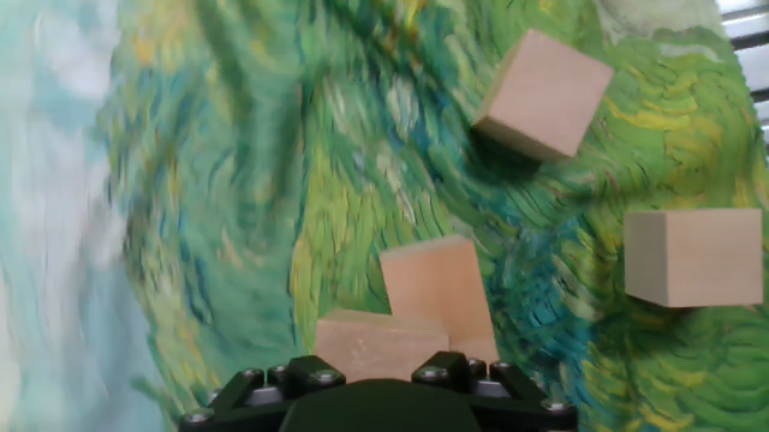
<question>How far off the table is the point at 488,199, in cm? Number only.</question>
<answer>1.8</answer>
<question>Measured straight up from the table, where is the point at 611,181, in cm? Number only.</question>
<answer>1.7</answer>
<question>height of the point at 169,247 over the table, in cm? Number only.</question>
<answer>0.0</answer>
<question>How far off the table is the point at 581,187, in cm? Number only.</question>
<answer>1.8</answer>
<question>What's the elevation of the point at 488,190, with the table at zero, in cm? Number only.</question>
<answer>1.6</answer>
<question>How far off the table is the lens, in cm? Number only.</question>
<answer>38.0</answer>
